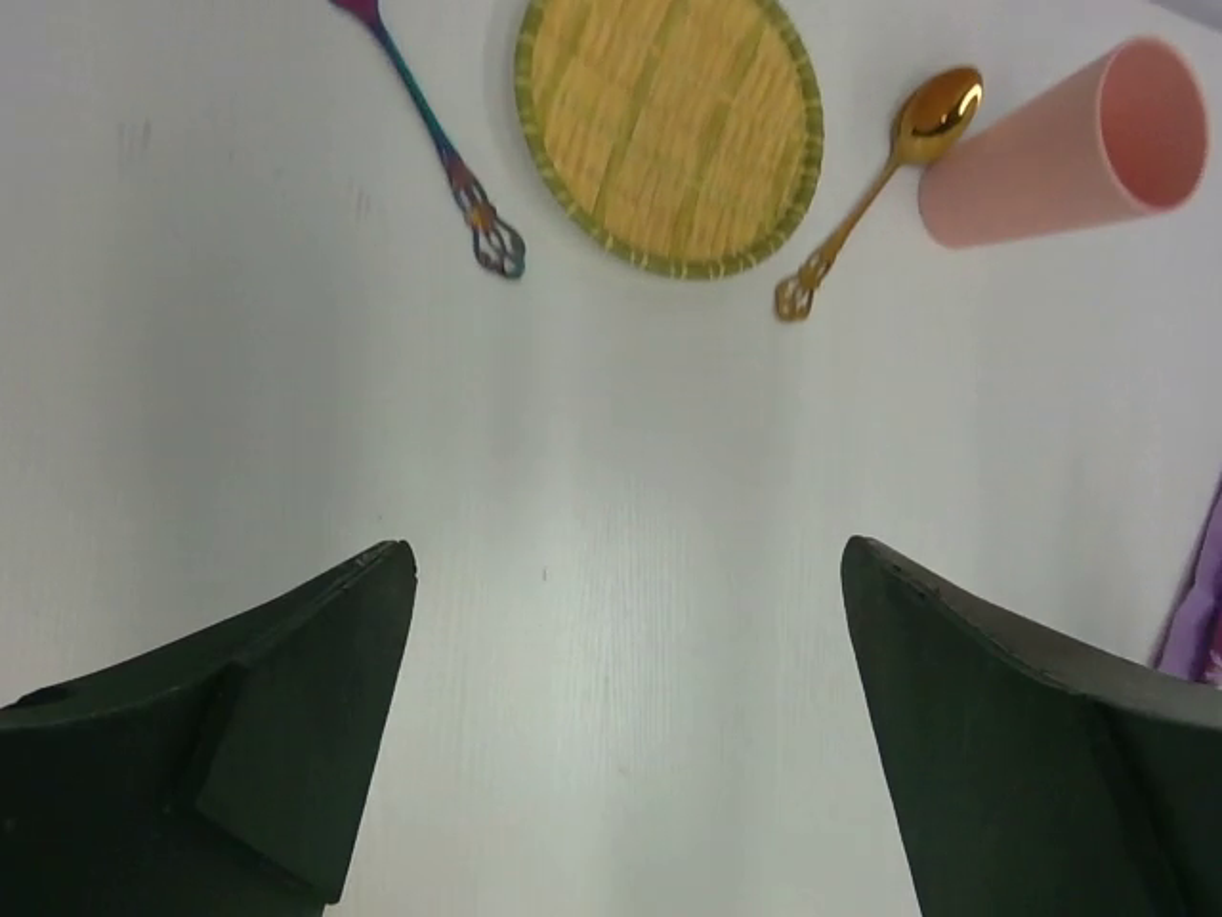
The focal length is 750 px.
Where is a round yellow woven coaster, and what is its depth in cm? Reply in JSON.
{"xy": [673, 113], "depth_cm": 40.0}
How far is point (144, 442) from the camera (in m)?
0.311
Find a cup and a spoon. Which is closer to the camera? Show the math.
Cup: at (1131, 113), depth ≈ 39.5 cm
Spoon: at (936, 115), depth ≈ 45.3 cm
Depths: 39.5 < 45.3
Answer: cup
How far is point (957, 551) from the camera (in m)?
0.486
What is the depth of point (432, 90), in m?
0.357
